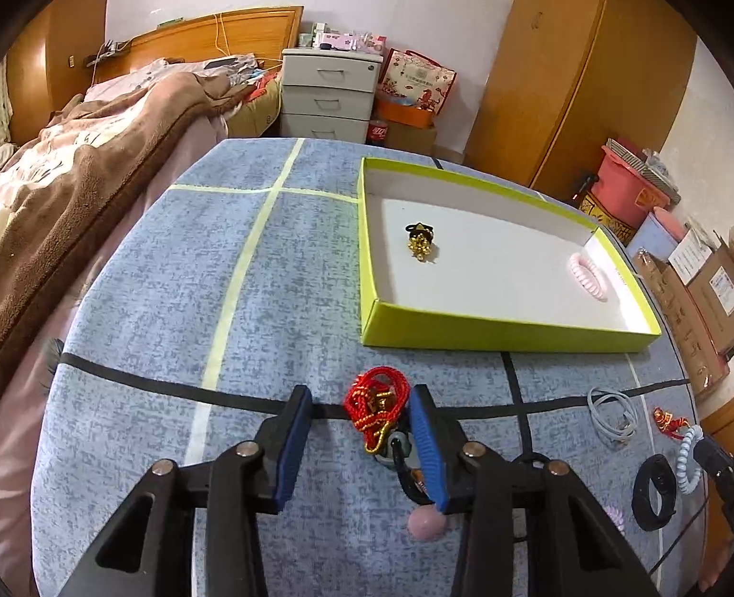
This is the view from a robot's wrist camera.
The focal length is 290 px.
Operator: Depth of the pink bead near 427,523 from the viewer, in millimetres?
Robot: It's about 84 millimetres away.
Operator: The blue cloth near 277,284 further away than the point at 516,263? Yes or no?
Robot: no
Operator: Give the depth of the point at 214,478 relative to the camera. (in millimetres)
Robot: 57 millimetres or so.
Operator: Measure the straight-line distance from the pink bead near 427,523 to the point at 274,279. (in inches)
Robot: They're about 5.6 inches apart.
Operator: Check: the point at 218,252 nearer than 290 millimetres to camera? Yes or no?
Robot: yes
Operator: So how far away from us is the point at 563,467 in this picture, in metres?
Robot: Approximately 0.059 metres.
